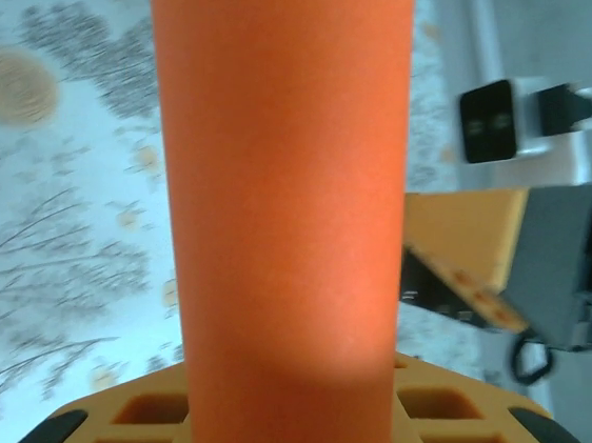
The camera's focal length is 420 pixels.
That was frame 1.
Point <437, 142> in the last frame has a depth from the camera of 62.8 cm.
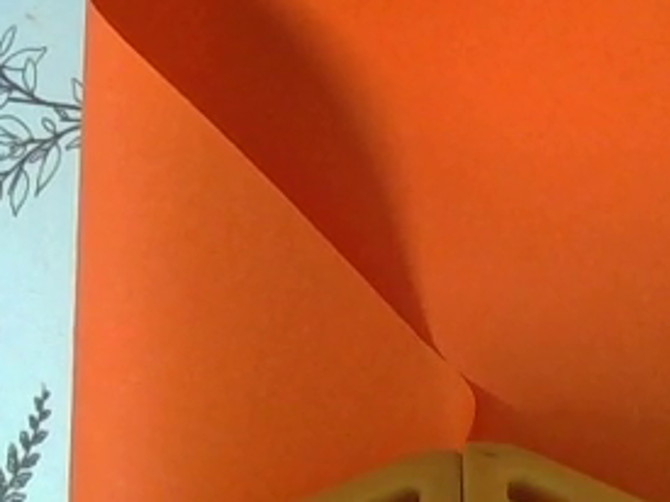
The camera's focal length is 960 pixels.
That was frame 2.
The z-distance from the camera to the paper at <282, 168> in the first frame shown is 4.2 cm.
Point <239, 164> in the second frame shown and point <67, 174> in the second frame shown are 2.8 cm apart.
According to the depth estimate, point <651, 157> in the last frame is 9.4 cm from the camera.
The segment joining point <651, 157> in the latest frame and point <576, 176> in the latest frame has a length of 0.8 cm.
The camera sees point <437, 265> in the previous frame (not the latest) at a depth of 14.8 cm.
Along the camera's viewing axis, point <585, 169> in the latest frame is 9.6 cm out.
